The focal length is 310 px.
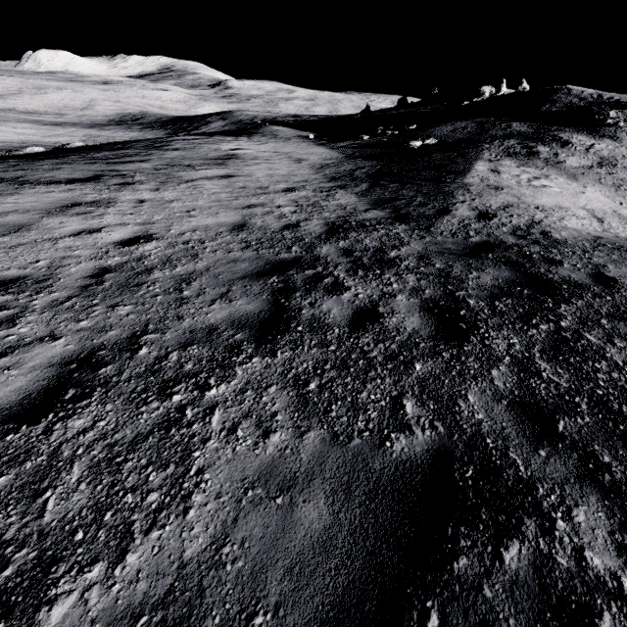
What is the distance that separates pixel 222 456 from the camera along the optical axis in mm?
2289

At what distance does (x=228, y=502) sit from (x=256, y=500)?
174 mm

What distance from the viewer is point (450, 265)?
18.0ft

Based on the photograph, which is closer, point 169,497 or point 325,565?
point 325,565

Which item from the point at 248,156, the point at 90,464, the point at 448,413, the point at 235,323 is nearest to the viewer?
the point at 90,464

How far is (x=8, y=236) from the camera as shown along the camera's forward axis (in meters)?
5.62

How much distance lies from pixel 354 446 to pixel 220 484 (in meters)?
0.98

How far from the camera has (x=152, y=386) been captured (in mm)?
2865

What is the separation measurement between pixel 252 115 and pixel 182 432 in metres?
80.2

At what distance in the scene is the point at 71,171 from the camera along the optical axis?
988 centimetres

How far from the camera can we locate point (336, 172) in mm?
13680

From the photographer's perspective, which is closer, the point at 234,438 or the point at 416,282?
the point at 234,438

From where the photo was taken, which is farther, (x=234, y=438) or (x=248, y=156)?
(x=248, y=156)

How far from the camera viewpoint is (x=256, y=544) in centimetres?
181

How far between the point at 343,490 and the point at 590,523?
58.9 inches

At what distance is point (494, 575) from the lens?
5.53ft

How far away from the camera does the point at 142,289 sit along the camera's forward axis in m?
4.48

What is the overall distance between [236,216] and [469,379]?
6610 millimetres

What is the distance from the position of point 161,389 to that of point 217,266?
9.20ft

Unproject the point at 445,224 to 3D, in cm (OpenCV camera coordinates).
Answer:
(315, -212, 748)

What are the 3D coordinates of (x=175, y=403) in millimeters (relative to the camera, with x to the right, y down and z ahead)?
(-1188, 773, 2705)

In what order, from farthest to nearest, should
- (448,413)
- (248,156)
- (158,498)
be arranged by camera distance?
1. (248,156)
2. (448,413)
3. (158,498)

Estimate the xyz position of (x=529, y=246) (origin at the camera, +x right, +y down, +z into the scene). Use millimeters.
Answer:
(4414, -1371, 6406)
